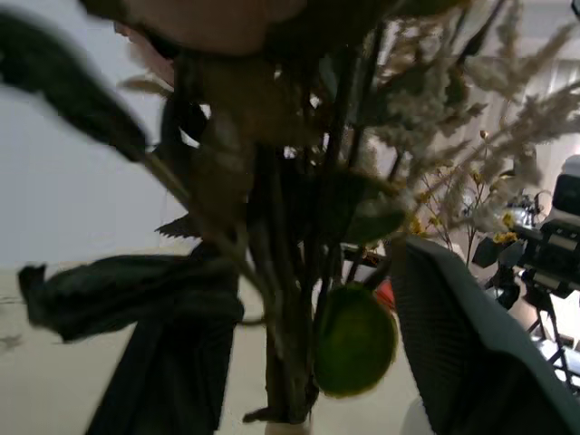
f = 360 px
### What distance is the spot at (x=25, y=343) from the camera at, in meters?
0.371

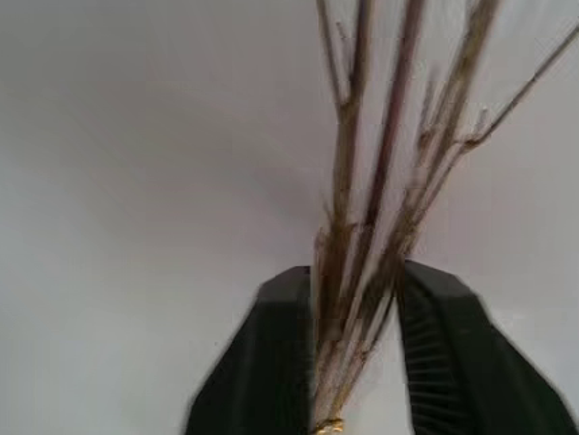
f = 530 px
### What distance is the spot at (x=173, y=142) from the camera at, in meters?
0.108

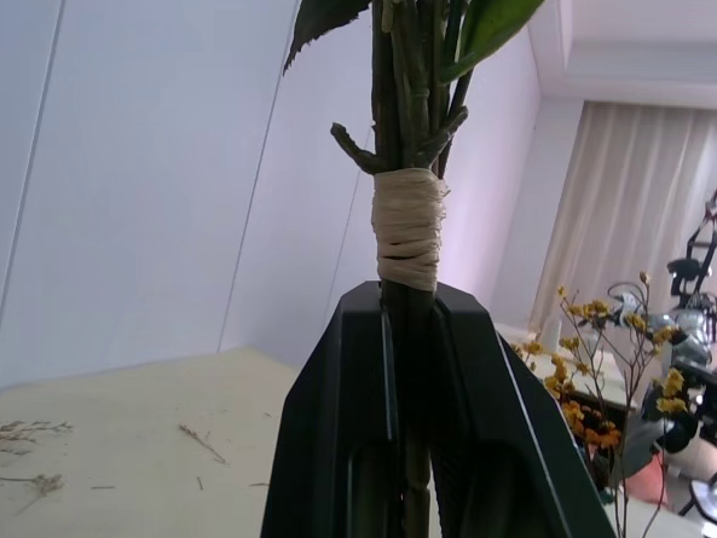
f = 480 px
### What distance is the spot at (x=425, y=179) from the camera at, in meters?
0.081

